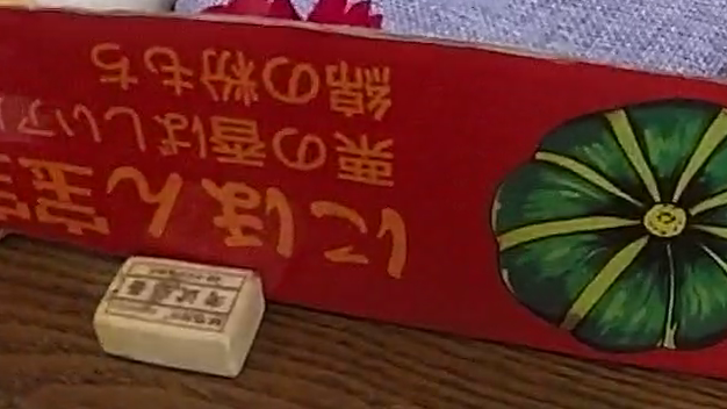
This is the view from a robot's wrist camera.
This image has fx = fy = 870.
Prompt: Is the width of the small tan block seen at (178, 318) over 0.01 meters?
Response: Yep

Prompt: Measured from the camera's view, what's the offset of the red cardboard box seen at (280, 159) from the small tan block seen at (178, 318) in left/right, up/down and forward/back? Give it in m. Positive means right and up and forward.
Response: [+0.023, +0.031, -0.011]

